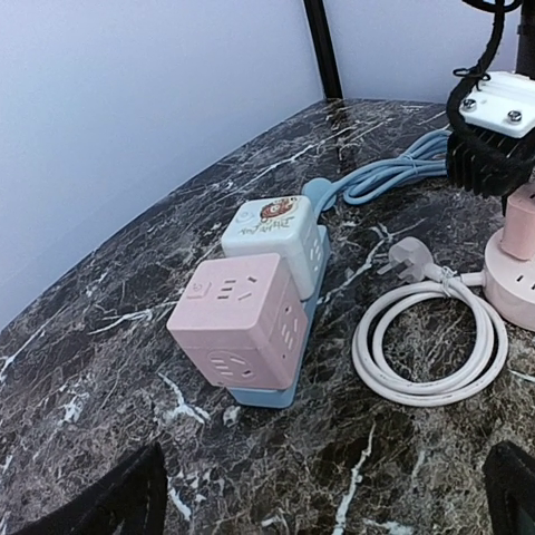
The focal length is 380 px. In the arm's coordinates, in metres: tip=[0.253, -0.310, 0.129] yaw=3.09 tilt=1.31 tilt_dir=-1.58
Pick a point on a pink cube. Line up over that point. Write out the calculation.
Pink cube: at (237, 320)
Going straight down, the gripper lands: below the picture
Error right in the picture ≈ -0.052 m
Error up in the picture ≈ 0.094 m
Picture right, in the arm's axes = (cos(yaw), sin(yaw)) = (cos(3.09), sin(3.09)) = (-0.999, 0.052)
Picture up, in the arm's axes = (-sin(yaw), cos(yaw)) = (-0.052, -0.999)
Move = error right · picture right + error up · picture up = -0.052 · (-0.999, 0.052) + 0.094 · (-0.052, -0.999) = (0.047, -0.097) m
Goal = tip + move = (0.253, -0.310) + (0.047, -0.097) = (0.300, -0.407) m
Distance to move = √(0.047² + (-0.097)²) = 0.108 m
Lined up already (within 0.02 m)? 0.108 ≥ 0.02, so no
